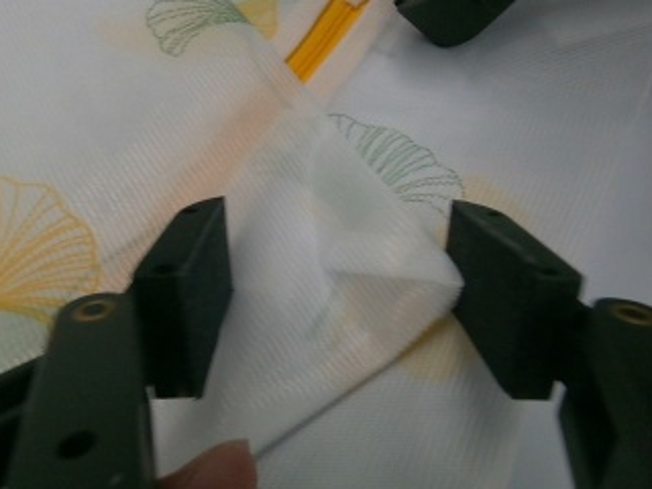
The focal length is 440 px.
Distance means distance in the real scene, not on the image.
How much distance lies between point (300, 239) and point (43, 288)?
6.2cm

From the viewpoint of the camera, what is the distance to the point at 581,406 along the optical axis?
0.216 ft

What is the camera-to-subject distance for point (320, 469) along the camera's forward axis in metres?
0.093

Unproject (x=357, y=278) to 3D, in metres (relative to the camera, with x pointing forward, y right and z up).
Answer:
(0.106, 0.007, -0.008)

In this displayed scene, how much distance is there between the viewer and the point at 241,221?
0.113m

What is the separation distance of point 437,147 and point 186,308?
8.6cm

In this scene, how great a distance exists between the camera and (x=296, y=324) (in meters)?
0.102

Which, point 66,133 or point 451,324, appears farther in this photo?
point 66,133

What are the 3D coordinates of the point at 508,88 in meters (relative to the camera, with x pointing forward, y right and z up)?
(0.137, 0.055, 0.047)

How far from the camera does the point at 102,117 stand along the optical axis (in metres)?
0.122

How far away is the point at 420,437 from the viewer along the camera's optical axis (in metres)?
0.096

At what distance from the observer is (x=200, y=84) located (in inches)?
5.08

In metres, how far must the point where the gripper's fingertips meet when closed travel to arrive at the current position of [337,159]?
0.021

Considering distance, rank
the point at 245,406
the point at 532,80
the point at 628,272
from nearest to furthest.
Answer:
the point at 245,406 → the point at 628,272 → the point at 532,80

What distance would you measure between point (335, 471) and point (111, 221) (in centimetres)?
8.0

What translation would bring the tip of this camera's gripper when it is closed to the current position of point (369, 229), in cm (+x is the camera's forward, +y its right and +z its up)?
(0.3, 1.1, -0.1)

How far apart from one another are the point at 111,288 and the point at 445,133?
0.322ft

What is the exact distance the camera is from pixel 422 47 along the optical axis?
14.1 cm

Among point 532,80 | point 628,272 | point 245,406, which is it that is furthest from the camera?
point 532,80

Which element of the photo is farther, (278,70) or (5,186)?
(278,70)

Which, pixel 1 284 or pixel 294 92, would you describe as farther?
pixel 294 92

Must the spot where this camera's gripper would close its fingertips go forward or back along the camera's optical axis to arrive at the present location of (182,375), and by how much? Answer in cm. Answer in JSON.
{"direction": "back", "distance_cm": 3.5}

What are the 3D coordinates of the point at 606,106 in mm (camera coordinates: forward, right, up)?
(136, 84, 41)

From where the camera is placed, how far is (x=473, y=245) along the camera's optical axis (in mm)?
88

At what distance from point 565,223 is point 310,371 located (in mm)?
78

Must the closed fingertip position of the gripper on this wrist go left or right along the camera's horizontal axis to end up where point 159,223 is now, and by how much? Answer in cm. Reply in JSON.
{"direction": "left", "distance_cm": 4.2}
